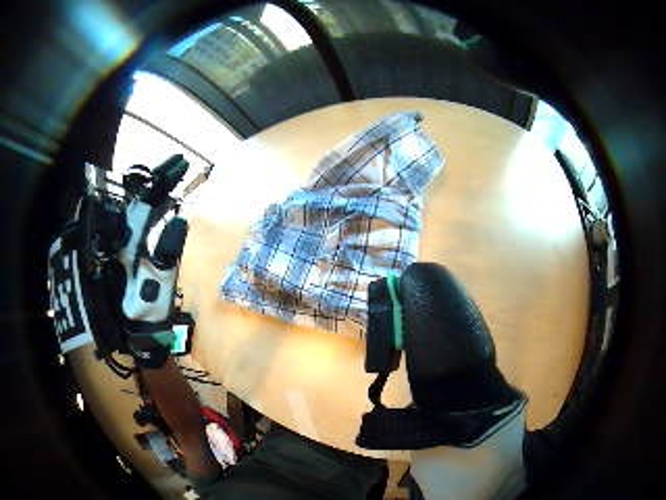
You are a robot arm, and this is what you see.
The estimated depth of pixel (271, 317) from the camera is 278 mm.
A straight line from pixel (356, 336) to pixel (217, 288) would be 360 mm long.
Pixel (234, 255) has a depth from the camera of 369 mm.
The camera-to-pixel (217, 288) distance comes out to 369 mm.
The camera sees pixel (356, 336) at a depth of 208 mm.
